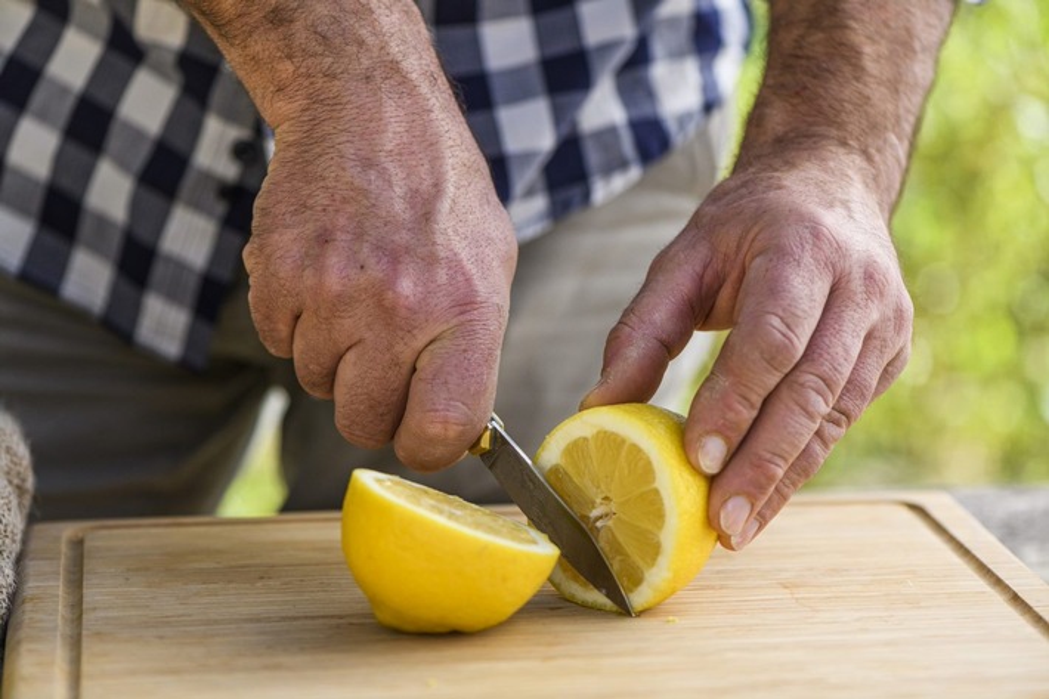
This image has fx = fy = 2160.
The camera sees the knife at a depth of 27 inches.
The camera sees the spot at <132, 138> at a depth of 33 inches.
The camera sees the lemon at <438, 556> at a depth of 25 inches.
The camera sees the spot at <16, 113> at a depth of 33 inches.
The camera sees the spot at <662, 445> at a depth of 26 inches.
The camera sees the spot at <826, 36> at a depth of 31 inches.
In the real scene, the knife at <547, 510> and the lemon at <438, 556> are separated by 2 inches, point to point.
